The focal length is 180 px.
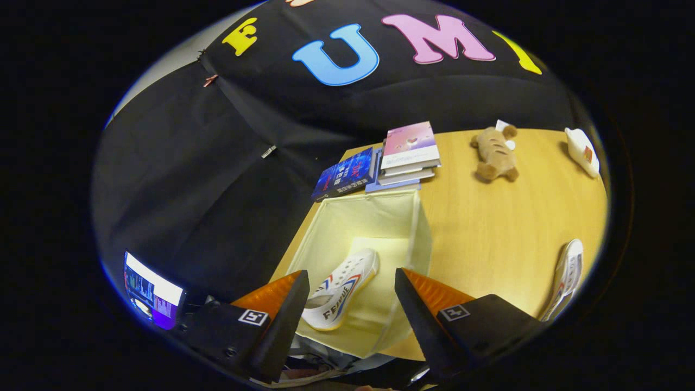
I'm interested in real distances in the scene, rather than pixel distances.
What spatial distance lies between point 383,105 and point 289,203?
0.779 meters

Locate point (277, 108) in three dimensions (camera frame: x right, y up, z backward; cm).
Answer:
(-39.1, 56.2, -75.3)

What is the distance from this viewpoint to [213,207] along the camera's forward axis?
26.81 inches

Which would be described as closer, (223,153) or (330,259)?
(330,259)

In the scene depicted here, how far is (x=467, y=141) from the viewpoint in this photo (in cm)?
48.3

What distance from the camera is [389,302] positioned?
30.3 centimetres

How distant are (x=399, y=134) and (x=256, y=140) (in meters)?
0.791

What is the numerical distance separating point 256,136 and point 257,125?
0.071 meters

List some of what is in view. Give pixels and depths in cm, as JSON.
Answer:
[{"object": "table", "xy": [488, 228], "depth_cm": 29.0}]

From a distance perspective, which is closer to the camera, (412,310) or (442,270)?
(412,310)

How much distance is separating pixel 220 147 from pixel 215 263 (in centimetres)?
68.7

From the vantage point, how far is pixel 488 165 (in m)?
0.326

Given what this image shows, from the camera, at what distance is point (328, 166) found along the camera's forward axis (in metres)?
1.049

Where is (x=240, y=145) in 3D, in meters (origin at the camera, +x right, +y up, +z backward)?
(-0.615, 0.356, -0.791)

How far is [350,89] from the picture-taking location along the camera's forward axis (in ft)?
1.911

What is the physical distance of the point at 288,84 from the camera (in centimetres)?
61.0

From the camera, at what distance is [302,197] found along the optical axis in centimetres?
106.6

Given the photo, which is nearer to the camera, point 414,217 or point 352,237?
point 414,217
